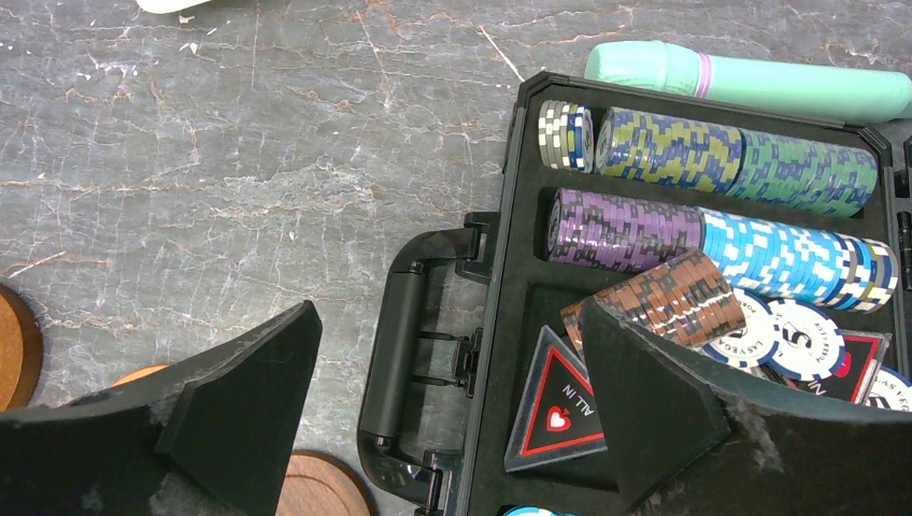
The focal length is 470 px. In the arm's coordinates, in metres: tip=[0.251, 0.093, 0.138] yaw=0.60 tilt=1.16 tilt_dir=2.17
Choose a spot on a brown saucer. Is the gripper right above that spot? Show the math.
Brown saucer: at (20, 335)
Going straight down, the gripper lands at: (447, 345)
Offset right in the picture ≈ -0.242 m
Offset up in the picture ≈ 0.003 m
Picture right, in the arm's axes = (cos(yaw), sin(yaw)) = (cos(0.60), sin(0.60)) = (0.825, 0.565)
Picture up, in the arm's axes = (-sin(yaw), cos(yaw)) = (-0.565, 0.825)
Move = offset right · picture right + offset up · picture up = -0.242 · (0.825, 0.565) + 0.003 · (-0.565, 0.825) = (-0.201, -0.134) m
Goal = tip + move = (0.251, 0.093) + (-0.201, -0.134) = (0.050, -0.041) m
Distance to move = √((-0.201)² + (-0.134)²) = 0.242 m
Lined up (within 0.02 m)? 0.242 ≥ 0.02, so no
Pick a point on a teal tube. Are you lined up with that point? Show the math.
Teal tube: at (825, 91)
Going straight down, the gripper lands at: (447, 345)
Offset right in the picture ≈ 0.236 m
Offset up in the picture ≈ 0.155 m
Picture right, in the arm's axes = (cos(yaw), sin(yaw)) = (cos(0.60), sin(0.60)) = (0.825, 0.565)
Picture up, in the arm's axes = (-sin(yaw), cos(yaw)) = (-0.565, 0.825)
Move = offset right · picture right + offset up · picture up = 0.236 · (0.825, 0.565) + 0.155 · (-0.565, 0.825) = (0.107, 0.261) m
Goal = tip + move = (0.251, 0.093) + (0.107, 0.261) = (0.358, 0.354) m
Distance to move = √(0.107² + 0.261²) = 0.282 m
Lined up (within 0.02 m)? 0.282 ≥ 0.02, so no
